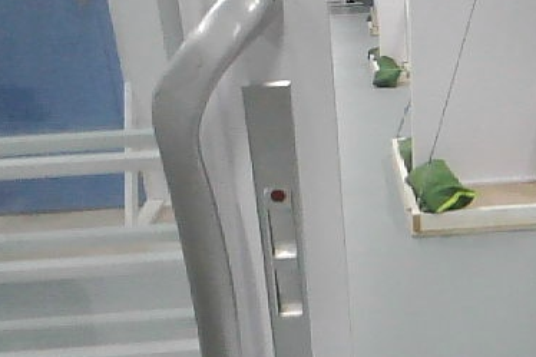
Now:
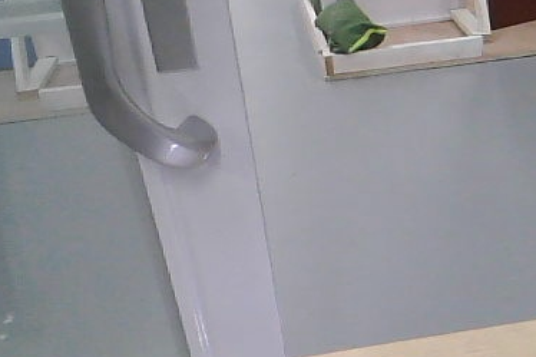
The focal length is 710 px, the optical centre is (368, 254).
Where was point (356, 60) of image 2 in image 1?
[443, 219]
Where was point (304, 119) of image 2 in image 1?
[390, 277]
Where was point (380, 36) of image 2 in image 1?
[468, 198]
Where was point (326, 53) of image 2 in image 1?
[414, 211]
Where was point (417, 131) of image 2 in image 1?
[503, 298]
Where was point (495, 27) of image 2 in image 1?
out of view
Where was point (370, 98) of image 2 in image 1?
[456, 258]
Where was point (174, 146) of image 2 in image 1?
out of view
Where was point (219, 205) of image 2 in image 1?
out of view
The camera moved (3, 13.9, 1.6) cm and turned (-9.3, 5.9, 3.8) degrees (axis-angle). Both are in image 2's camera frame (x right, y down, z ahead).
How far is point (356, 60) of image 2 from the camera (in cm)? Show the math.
Same point in image 1: (443, 219)
Lens distortion: small
Without the rotation = (443, 219) rotated by (9.3, -5.9, -3.8) degrees = (364, 99)
Parallax in y = 99 - 60 = 39 px
Pixels from centre = 99 - 254 = -155 px
Depth = (focal length × move down - pixels from centre × move ahead) / parallax = (710 × 13.9 - (-155) × 1.6) / 39 = (9869 - (-248)) / 39 = 10117 / 39 = 259.4 cm
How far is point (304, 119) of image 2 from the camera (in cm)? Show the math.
Same point in image 1: (390, 277)
Lens distortion: small
Without the rotation = (390, 277) rotated by (9.3, -5.9, -3.8) degrees = (314, 162)
Parallax in y = 162 - 119 = 43 px
Pixels from centre = 162 - 254 = -92 px
Depth = (focal length × move down - pixels from centre × move ahead) / parallax = (710 × 13.9 - (-92) × 1.6) / 43 = (9869 - (-147.2)) / 43 = 10016.2 / 43 = 232.9 cm
